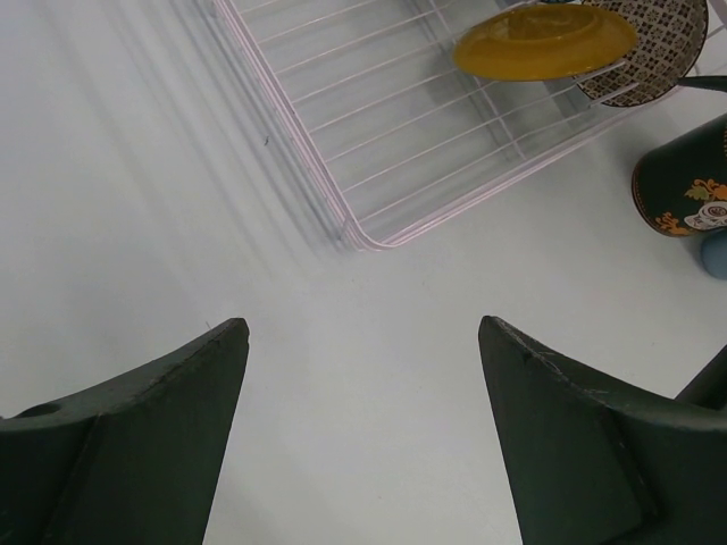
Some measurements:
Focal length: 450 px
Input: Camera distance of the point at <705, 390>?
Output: 45.4 centimeters
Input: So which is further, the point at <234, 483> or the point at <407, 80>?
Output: The point at <407, 80>
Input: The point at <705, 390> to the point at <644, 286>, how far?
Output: 12.4 centimeters
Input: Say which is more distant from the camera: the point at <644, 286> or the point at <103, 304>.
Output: The point at <644, 286>
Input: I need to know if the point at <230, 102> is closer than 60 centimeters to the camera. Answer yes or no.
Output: Yes
